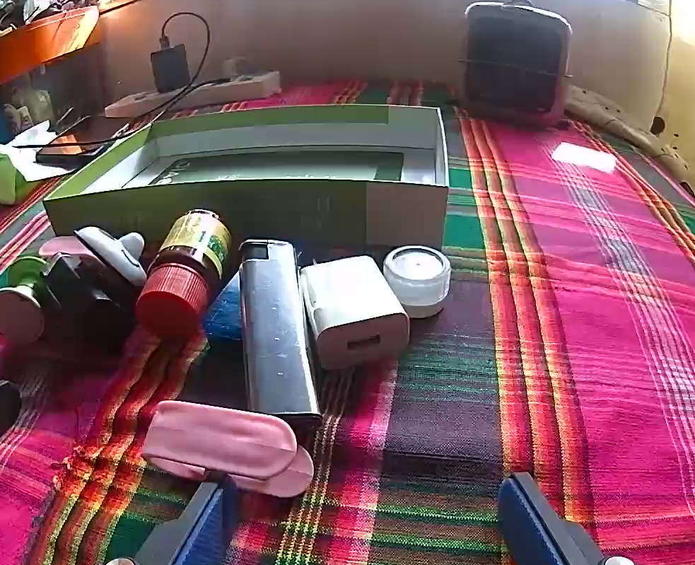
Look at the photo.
### What's the camera depth reading for the white charger at pixel [353, 310]?
(A) 0.316 m (B) 0.150 m (C) 0.668 m (D) 0.071 m
(B)

### Let me check the distance from the red cap at pixel [173, 302] to the open green cardboard box at pixel [255, 204].
(A) 0.037 m (B) 0.076 m (C) 0.053 m (D) 0.108 m
(B)

### The open green cardboard box at pixel [255, 204] or the pink case at pixel [234, 446]: which one is nearer the camera?
(A) the pink case (B) the open green cardboard box
(A)

### What's the distance from my viewpoint to the red cap at pixel [173, 302]?
(A) 0.156 m (B) 0.313 m (C) 0.111 m (D) 0.221 m
(A)

### How far is the silver lighter at pixel [276, 331] from me, looking through this camera?
(A) 0.227 m (B) 0.143 m
(B)

